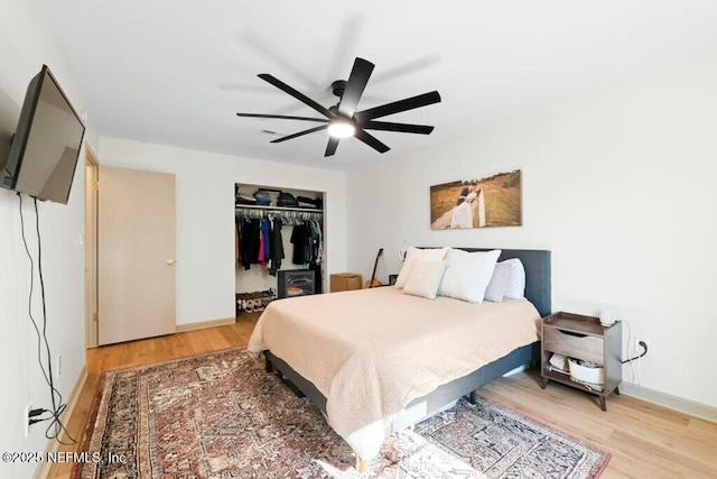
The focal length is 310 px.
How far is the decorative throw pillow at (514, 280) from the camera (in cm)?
273.4
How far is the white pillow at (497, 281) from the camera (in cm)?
266.9
